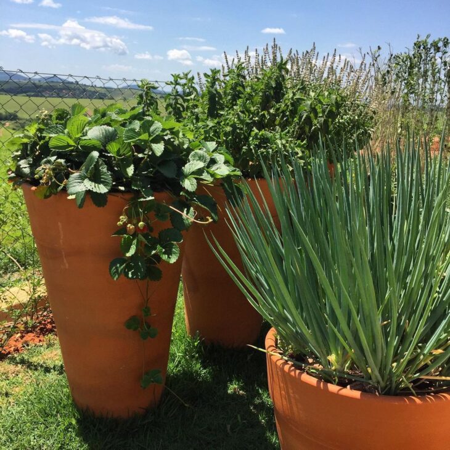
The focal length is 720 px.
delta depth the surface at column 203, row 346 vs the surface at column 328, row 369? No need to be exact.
0.7 metres

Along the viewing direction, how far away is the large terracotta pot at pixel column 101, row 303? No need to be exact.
1.7 metres

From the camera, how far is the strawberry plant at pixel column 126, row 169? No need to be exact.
1.6 metres

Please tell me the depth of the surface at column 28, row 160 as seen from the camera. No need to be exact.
1.7 metres

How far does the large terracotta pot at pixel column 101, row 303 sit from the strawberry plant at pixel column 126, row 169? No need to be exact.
0.3 metres

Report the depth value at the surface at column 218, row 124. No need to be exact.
2.0 metres

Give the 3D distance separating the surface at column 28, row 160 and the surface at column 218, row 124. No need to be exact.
0.6 metres

